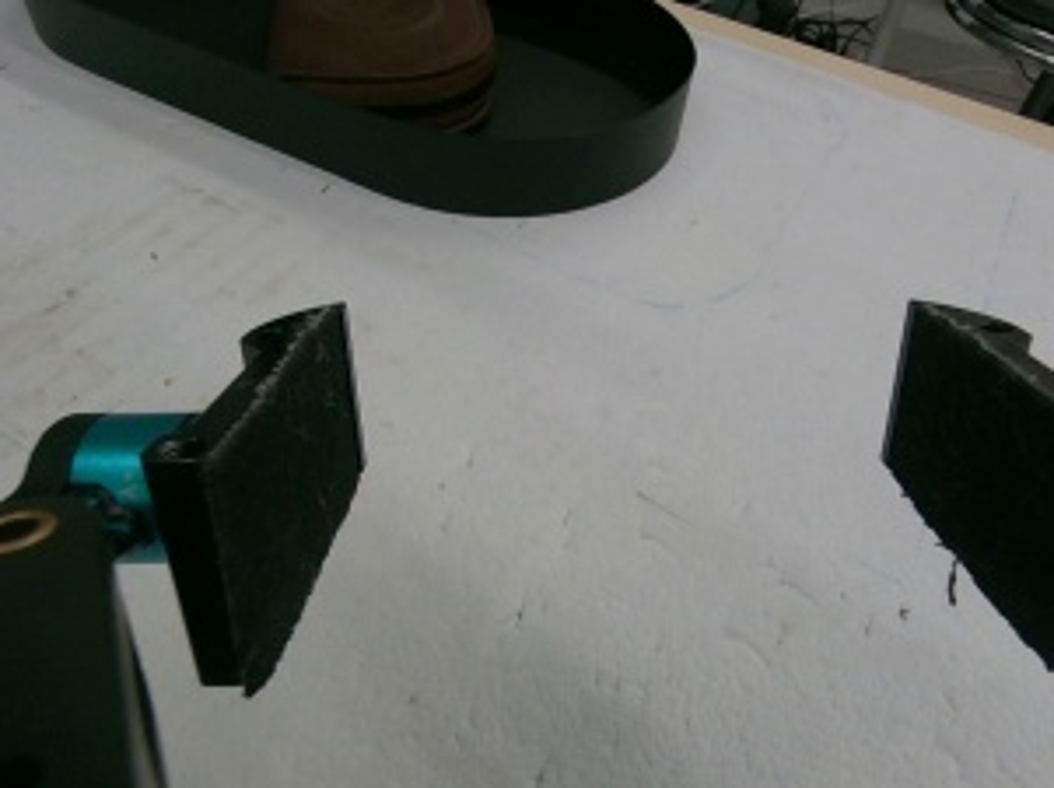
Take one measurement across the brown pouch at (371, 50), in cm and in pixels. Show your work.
Actual size: about 8.2 cm
Edges: (271, 50), (495, 50)
Apparent size = 495 - 271 = 224 px
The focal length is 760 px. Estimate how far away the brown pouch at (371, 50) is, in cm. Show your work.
Distance = focal length * actual size / apparent size = 760 * 8.2 / 224 = 27.8 cm
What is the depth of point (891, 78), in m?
0.36
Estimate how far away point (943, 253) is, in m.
0.27
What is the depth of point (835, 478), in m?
0.19
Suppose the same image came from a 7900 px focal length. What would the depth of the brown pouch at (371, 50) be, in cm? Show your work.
Distance = focal length * actual size / apparent size = 7900 * 8.2 / 224 = 289.2 cm
